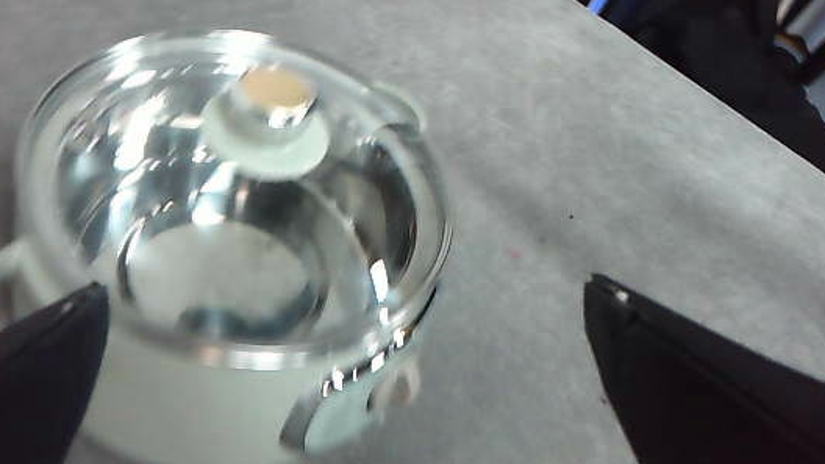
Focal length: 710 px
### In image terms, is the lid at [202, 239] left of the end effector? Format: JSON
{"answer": true}

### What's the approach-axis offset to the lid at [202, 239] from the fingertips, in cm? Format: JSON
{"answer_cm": 35.3}

